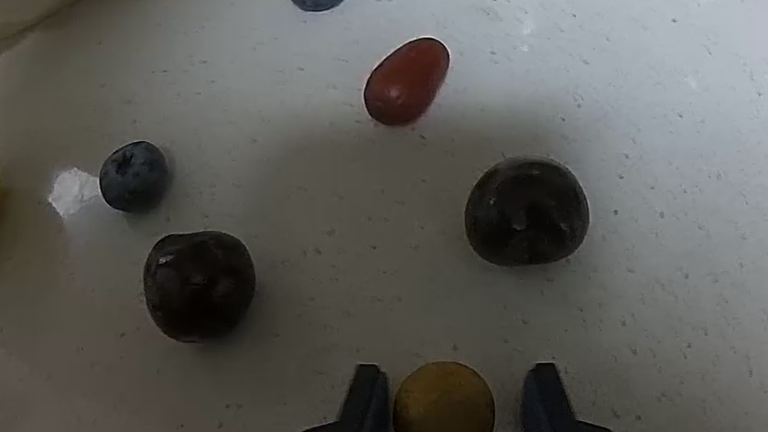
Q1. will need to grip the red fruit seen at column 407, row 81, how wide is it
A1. 2.0 centimetres

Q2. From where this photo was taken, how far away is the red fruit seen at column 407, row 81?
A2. 15.8 centimetres

